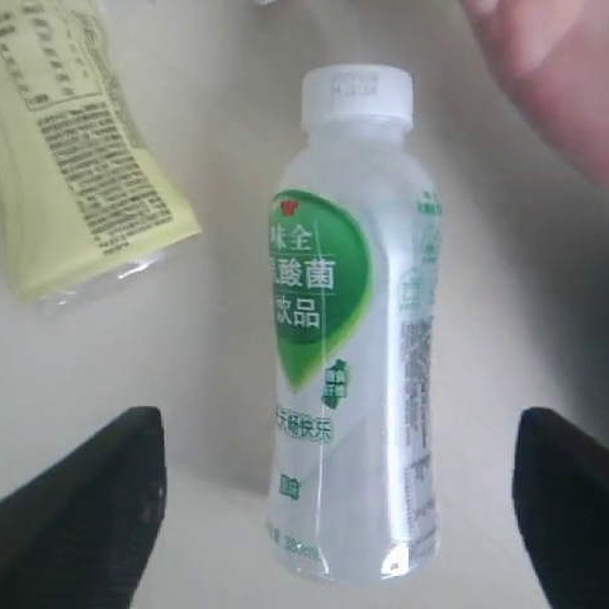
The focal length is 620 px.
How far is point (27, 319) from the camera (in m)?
0.242
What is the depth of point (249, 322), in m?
0.259
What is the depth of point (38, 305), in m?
0.243
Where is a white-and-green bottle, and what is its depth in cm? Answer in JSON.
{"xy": [340, 330], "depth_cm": 20.4}
